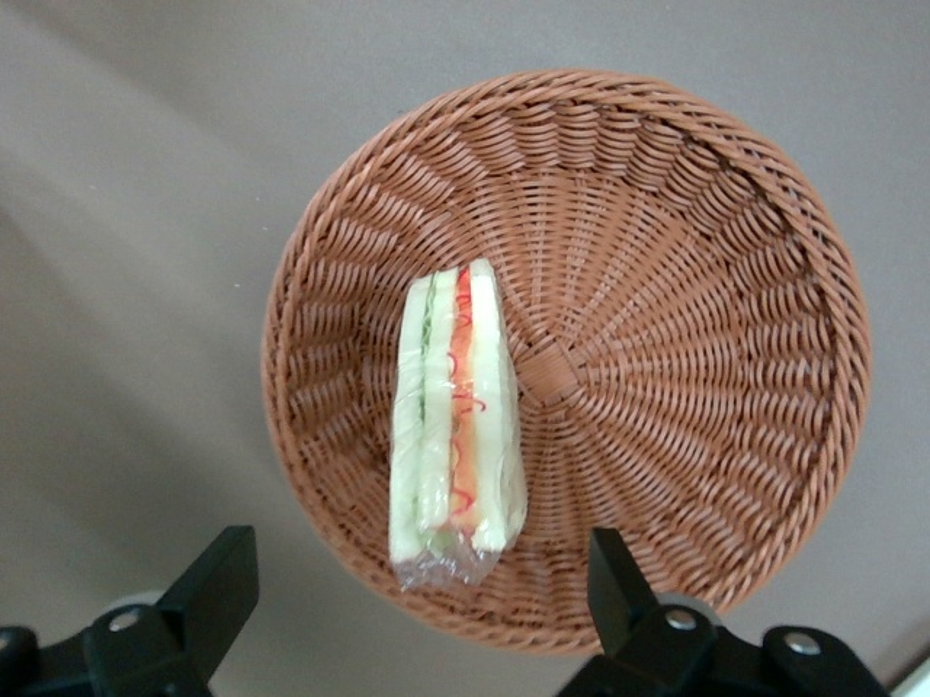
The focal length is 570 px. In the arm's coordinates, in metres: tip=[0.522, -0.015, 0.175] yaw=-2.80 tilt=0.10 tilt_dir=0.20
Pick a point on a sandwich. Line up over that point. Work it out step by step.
Sandwich: pixel (457, 423)
Spot straight below the gripper: (455, 457)
Gap right in the image: about 0.000 m
Gap up in the image: about 0.011 m
Image right, in the arm's axes = (cos(yaw), sin(yaw)) = (cos(-2.80), sin(-2.80)) = (-0.942, -0.335)
Image up, in the arm's axes = (-sin(yaw), cos(yaw)) = (0.335, -0.942)
Move = gap right * image right + gap up * image up = 0.000 * (-0.942, -0.335) + 0.011 * (0.335, -0.942) = (0.004, -0.010) m
Goal = tip + move = (0.522, -0.015) + (0.004, -0.010) = (0.526, -0.025) m
Length of the move = sqrt(0.004^2 + (-0.010)^2) = 0.011 m
Lined up to begin with (within 0.02 m)? 0.011 < 0.02, so yes
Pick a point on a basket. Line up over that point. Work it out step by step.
Basket: pixel (683, 291)
Spot straight below the gripper: (455, 457)
Gap right in the image: about 0.113 m
Gap up in the image: about 0.064 m
Image right, in the arm's axes = (cos(yaw), sin(yaw)) = (cos(-2.80), sin(-2.80)) = (-0.942, -0.335)
Image up, in the arm's axes = (-sin(yaw), cos(yaw)) = (0.335, -0.942)
Move = gap right * image right + gap up * image up = 0.113 * (-0.942, -0.335) + 0.064 * (0.335, -0.942) = (-0.085, -0.098) m
Goal = tip + move = (0.522, -0.015) + (-0.085, -0.098) = (0.437, -0.113) m
Length of the move = sqrt((-0.085)^2 + (-0.098)^2) = 0.130 m
Lined up to begin with (within 0.02 m)? 0.130 >= 0.02, so no
